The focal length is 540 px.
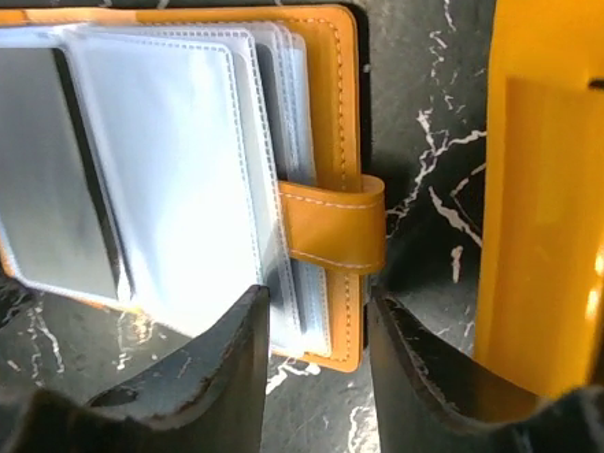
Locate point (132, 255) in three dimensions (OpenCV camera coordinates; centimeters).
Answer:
(-5.5, 0.9, 17.7)

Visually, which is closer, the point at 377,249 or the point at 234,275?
the point at 377,249

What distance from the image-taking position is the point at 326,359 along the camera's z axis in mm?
166

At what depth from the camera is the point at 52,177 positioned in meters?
0.18

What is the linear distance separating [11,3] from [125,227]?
0.08 meters

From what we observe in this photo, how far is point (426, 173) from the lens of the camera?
13.1 centimetres

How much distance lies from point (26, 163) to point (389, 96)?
124 mm

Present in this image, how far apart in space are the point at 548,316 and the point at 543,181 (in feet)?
0.08

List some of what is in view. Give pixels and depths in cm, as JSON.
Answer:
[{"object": "strap clasp", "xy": [329, 226], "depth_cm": 13.3}]

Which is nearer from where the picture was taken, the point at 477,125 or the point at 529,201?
the point at 529,201

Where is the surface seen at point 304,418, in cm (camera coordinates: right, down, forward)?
(0.1, 6.9, 19.2)

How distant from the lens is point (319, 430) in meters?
0.19

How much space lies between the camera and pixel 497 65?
0.08 meters

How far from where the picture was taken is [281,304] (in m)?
0.15

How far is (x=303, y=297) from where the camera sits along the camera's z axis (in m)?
0.15

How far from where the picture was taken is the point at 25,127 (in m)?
0.17

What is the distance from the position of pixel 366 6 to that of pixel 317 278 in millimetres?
71

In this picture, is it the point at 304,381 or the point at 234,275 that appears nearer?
the point at 234,275
